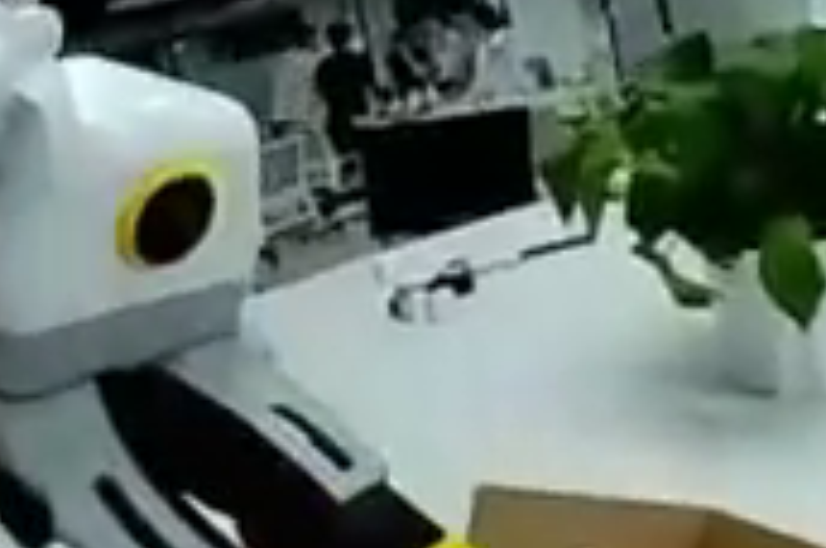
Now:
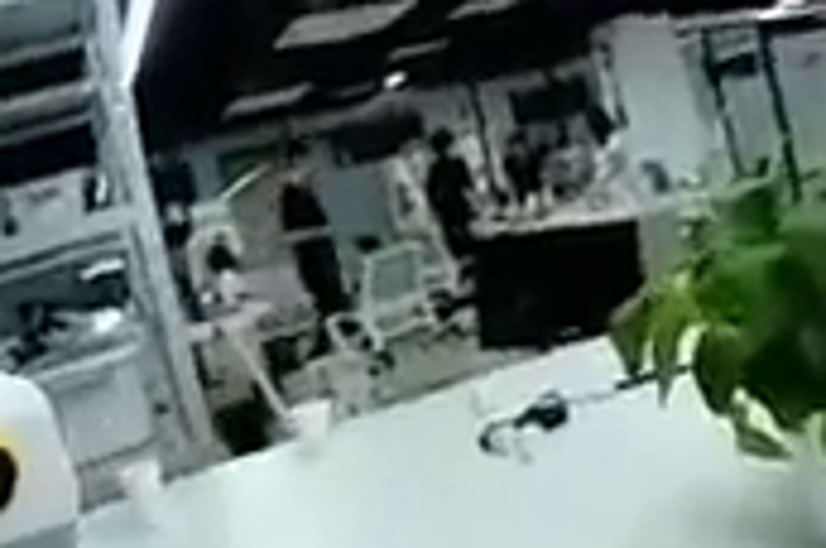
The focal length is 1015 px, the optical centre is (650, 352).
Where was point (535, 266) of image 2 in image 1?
[421, 159]
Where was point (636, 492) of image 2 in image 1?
[553, 348]
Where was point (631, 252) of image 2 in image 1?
[521, 140]
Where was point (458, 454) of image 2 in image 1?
[367, 320]
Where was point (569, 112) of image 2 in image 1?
[453, 10]
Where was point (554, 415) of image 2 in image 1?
[462, 282]
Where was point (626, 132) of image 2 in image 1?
[509, 29]
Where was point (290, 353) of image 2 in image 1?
hidden
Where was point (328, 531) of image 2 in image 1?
hidden
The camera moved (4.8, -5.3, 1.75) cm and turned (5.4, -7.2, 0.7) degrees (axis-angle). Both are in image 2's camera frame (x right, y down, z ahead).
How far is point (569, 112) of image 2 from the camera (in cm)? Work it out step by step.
In image 1: (453, 10)
Lens distortion: too large to triangulate
Estimated depth ≈ 598.5 cm
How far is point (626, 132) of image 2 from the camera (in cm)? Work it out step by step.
In image 1: (509, 29)
Lens distortion: too large to triangulate
Estimated depth ≈ 579.0 cm
